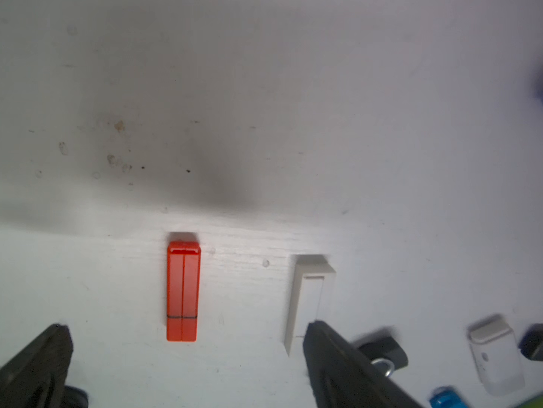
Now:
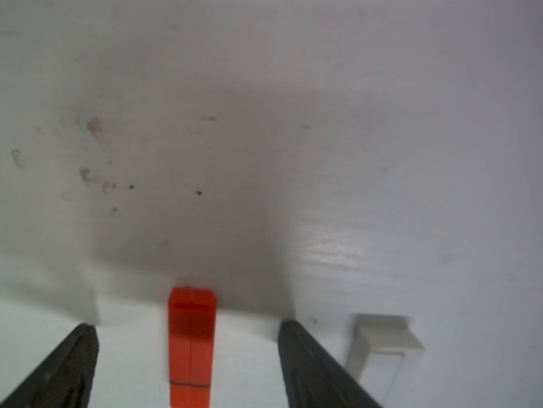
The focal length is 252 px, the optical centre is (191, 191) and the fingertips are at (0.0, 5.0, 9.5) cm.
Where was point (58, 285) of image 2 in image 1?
[82, 246]
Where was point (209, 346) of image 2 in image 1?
[196, 285]
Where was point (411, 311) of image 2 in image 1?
[329, 251]
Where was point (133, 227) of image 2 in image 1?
[143, 196]
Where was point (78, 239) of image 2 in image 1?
[102, 208]
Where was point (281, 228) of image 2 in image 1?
[243, 195]
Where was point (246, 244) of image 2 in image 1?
[221, 207]
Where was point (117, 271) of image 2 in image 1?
[129, 232]
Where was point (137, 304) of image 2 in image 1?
[143, 257]
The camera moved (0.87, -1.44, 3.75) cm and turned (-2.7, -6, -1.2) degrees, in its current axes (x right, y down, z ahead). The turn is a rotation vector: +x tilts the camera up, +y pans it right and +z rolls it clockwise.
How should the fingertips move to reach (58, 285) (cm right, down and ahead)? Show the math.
Match in image 1: (82, 246)
Lens distortion: small
With the camera's turn undone = (82, 246) rotated by (2.7, 6, 1.2) degrees = (112, 230)
Disparity in y = 230 - 285 = -55 px
Pixels from centre = 230 - 191 = 39 px
Depth = (focal length * move down - pixels from centre * move ahead) / disparity = (252 * (-1.44) - 39 * 3.75) / (-55) = (-362.88 - 146.25) / (-55) = -509.13 / (-55) = 9.3 cm
Right of the camera: about -4.9 cm
Down from the camera: about 3.2 cm
From the fingertips = (right, down, depth) - fingertips = (-4.9, 3.2, 9.3) - (0.0, 5.0, 9.5) = (-4.9, -1.8, -0.2) cm
Is that point where the fingertips would close? maybe
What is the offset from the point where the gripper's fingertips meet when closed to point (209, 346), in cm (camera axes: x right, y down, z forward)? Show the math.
Match in image 1: (196, 285)
Lens distortion: small
With the camera's turn undone = (196, 285) rotated by (2.7, 6, 1.2) degrees = (220, 273)
Disparity in y = 273 - 346 = -73 px
Pixels from centre = 273 - 191 = 82 px
Depth = (focal length * move down - pixels from centre * move ahead) / disparity = (252 * (-1.44) - 82 * 3.75) / (-73) = (-362.88 - 307.5) / (-73) = -670.38 / (-73) = 9.2 cm
Right of the camera: about 0.7 cm
Down from the camera: about 5.3 cm
From the fingertips = (right, down, depth) - fingertips = (0.7, 5.3, 9.2) - (0.0, 5.0, 9.5) = (0.7, 0.3, -0.3) cm
Is that point where the fingertips would close? yes
